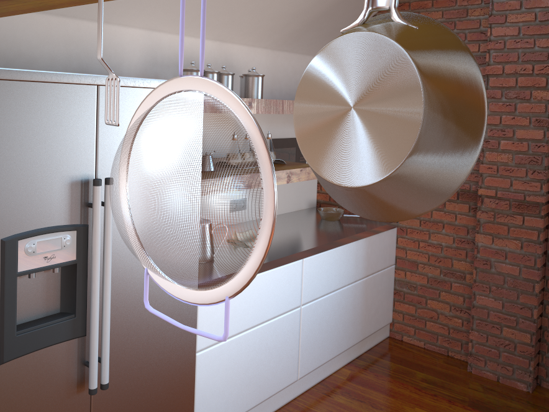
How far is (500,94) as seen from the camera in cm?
334

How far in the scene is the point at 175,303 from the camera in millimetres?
2422

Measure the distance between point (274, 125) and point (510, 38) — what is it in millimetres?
1646

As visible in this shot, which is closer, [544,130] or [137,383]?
[137,383]

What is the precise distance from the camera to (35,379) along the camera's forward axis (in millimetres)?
1960

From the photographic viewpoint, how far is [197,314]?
2.54 metres

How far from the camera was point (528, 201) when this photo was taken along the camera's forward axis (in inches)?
132

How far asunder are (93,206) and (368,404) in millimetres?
2107

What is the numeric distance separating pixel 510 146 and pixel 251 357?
1.98m

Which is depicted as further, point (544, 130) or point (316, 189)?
point (316, 189)

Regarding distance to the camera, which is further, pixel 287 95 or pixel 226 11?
pixel 287 95

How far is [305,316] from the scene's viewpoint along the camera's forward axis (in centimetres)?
326

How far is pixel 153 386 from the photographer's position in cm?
240

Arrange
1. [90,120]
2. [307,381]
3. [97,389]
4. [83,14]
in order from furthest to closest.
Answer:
[307,381], [83,14], [97,389], [90,120]

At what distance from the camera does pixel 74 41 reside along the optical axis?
2601 millimetres

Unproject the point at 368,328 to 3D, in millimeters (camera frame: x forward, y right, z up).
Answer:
(3904, 645, -828)

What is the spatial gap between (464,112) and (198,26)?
291 cm

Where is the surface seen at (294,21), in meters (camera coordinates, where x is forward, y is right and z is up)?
(3.52, 0.14, 1.22)

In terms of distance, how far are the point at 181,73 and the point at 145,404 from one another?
2042 millimetres

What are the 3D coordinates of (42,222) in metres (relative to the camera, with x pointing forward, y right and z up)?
(1.87, -0.79, -0.06)

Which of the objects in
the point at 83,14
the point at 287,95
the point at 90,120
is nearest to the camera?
the point at 90,120

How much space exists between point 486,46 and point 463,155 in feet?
11.2

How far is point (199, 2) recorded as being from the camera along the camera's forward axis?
2883 mm
